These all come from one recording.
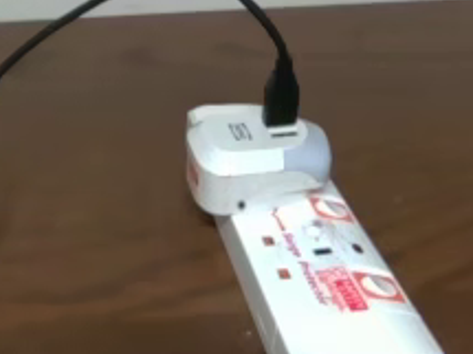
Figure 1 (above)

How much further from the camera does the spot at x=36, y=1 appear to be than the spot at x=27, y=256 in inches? 8.7 inches
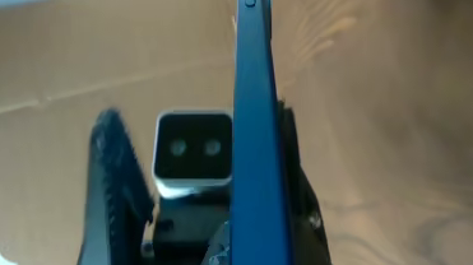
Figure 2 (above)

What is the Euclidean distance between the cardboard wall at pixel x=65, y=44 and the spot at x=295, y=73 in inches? 18.9 inches
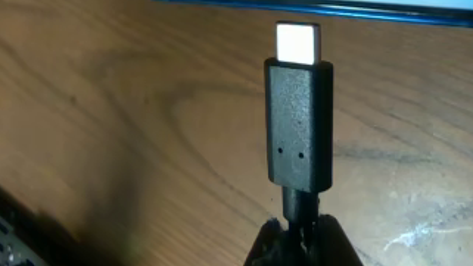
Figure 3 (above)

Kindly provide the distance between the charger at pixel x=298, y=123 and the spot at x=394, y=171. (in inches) 7.9 inches
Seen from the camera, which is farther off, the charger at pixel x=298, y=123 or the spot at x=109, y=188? the spot at x=109, y=188
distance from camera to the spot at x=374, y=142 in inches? 10.8 inches
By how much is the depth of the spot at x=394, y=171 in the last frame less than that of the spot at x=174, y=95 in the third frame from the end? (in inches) 8.8 inches
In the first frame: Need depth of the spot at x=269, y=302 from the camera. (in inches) 12.0 inches
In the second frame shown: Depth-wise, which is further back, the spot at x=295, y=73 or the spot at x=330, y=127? the spot at x=295, y=73
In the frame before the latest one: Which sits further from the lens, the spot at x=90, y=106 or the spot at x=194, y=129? the spot at x=90, y=106
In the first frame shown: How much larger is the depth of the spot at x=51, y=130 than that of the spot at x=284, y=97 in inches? 3.4 inches
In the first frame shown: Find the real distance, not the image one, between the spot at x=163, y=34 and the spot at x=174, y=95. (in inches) 4.0 inches
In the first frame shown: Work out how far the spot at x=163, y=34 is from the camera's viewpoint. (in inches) 22.7 inches
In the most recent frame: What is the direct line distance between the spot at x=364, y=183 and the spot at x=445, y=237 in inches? 2.1 inches
